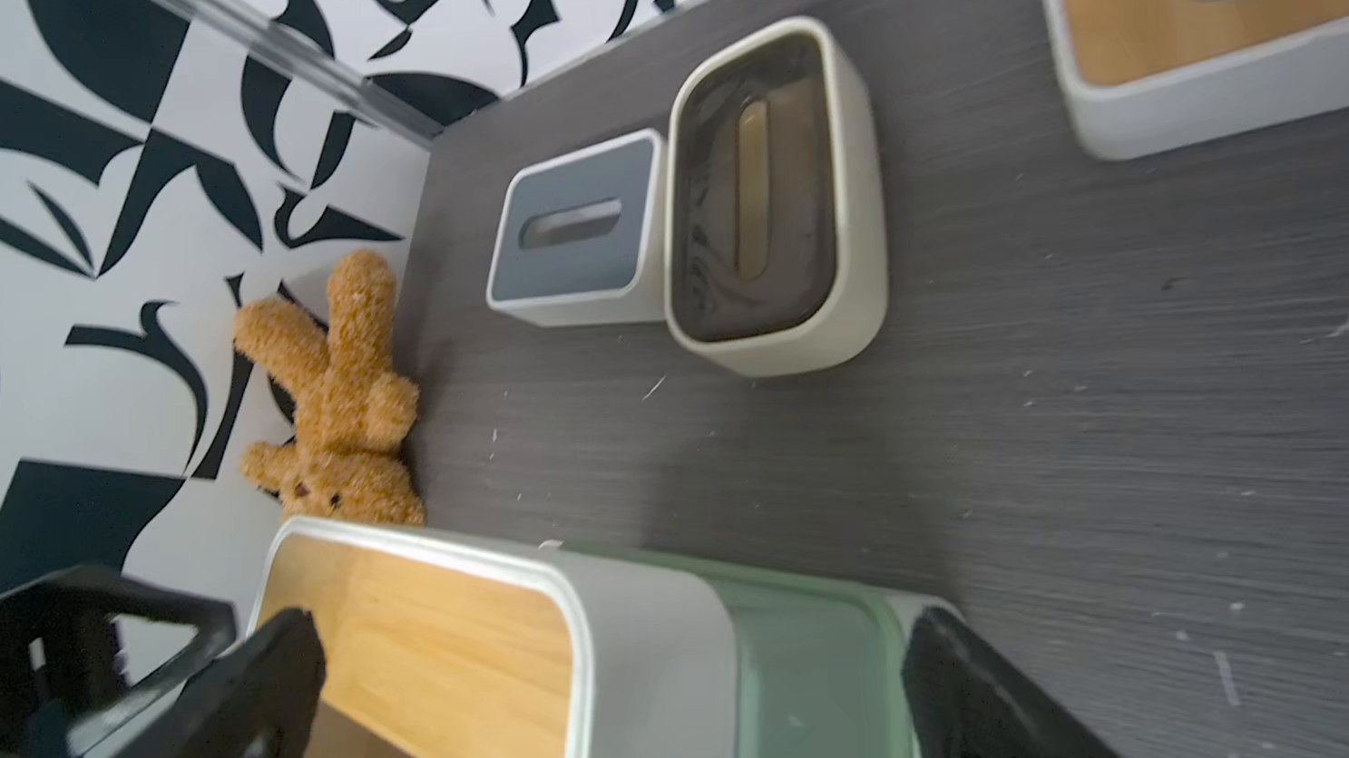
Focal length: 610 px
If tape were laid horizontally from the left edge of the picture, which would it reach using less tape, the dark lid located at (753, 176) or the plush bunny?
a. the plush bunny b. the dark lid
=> a. the plush bunny
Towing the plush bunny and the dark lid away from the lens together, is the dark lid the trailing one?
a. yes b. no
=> a. yes
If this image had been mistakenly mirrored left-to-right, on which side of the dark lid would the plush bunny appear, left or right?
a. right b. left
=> a. right
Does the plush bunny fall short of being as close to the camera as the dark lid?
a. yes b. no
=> a. yes
